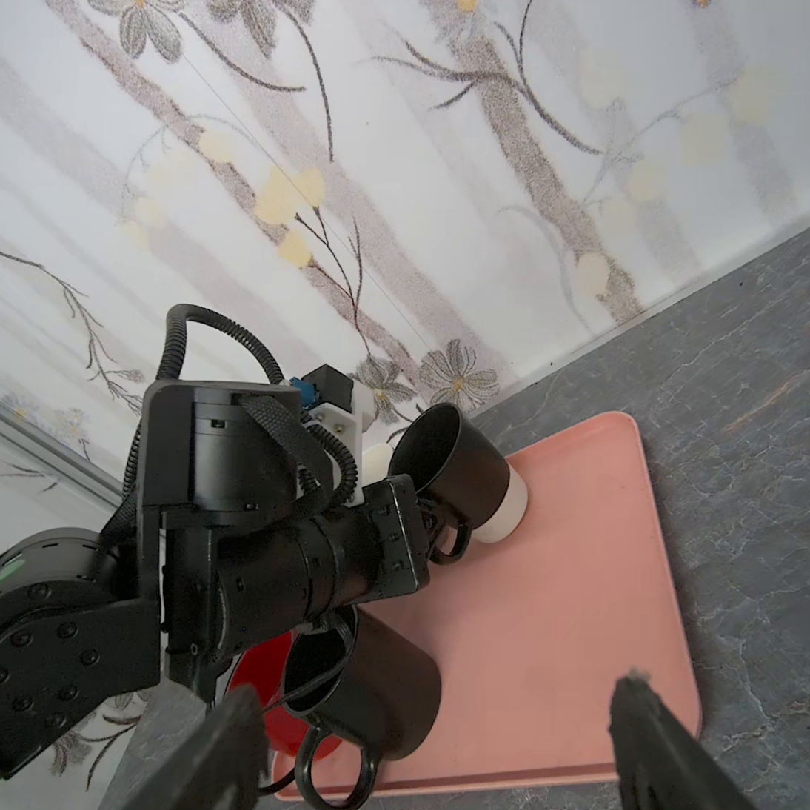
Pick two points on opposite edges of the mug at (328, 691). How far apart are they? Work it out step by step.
True size: about 11.1 cm
Edge pixels: (289, 653), (398, 758)
Apparent size = sqrt((398 - 289)^2 + (758 - 653)^2) = 151 px
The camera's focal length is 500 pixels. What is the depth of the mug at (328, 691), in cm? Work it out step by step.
Depth = focal length * true size / apparent size = 500 * 11.1 / 151 = 36.8 cm
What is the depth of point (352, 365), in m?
0.663
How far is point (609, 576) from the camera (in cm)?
36.1
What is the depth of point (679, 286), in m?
0.542
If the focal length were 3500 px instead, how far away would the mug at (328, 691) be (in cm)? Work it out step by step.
Depth = focal length * true size / apparent size = 3500 * 11.1 / 151 = 257.3 cm
